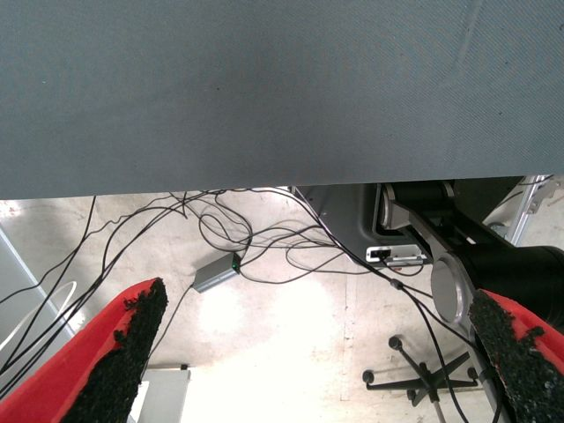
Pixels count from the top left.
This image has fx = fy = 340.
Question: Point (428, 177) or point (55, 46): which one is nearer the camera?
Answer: Point (55, 46).

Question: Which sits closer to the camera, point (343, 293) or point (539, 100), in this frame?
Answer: Point (539, 100).

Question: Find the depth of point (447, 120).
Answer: 0.197 metres.

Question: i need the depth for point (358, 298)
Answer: 1.594 metres.

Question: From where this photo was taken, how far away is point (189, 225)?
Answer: 1.339 metres.

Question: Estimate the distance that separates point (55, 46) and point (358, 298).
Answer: 1.565 metres.

